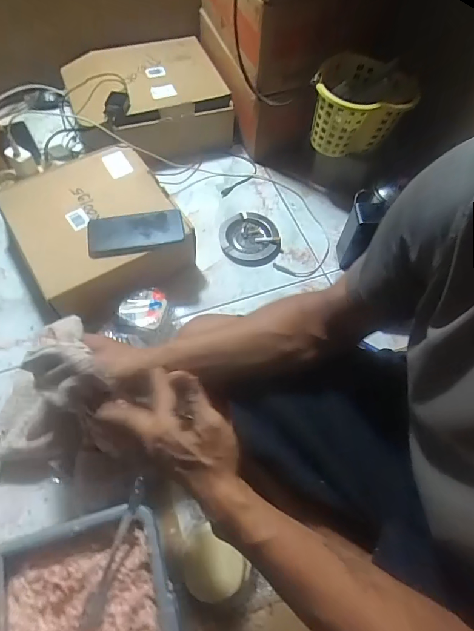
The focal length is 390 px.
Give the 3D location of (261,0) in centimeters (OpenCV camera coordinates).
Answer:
(4.1, -52.8, 64.9)

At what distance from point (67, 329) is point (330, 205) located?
0.599m

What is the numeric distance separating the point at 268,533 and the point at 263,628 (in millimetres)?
275

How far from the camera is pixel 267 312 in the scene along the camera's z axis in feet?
1.617

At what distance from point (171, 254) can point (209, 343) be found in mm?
231

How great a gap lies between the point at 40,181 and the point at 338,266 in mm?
566

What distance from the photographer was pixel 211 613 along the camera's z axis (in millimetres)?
484

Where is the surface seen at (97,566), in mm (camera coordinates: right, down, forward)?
(-155, 279, 431)

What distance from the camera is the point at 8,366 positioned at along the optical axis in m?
0.635

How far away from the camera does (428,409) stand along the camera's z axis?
1.184 feet

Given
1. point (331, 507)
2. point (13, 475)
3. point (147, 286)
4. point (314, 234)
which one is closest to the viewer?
point (331, 507)

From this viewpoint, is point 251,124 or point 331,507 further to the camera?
point 251,124

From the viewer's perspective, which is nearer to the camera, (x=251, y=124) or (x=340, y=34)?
(x=340, y=34)

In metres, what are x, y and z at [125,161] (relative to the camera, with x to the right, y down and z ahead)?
(-0.209, -0.289, 0.727)

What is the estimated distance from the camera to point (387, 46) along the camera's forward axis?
2.393ft

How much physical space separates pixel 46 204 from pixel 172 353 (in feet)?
1.235

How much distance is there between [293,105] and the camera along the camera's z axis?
0.762 metres

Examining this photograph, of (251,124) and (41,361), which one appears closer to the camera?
(41,361)

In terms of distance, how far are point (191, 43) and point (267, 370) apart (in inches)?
30.63

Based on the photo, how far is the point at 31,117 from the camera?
894 millimetres

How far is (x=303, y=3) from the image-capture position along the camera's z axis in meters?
0.635

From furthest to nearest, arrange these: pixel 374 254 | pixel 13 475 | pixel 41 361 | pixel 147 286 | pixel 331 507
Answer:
pixel 147 286 → pixel 13 475 → pixel 331 507 → pixel 41 361 → pixel 374 254

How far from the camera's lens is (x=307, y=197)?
2.807 feet
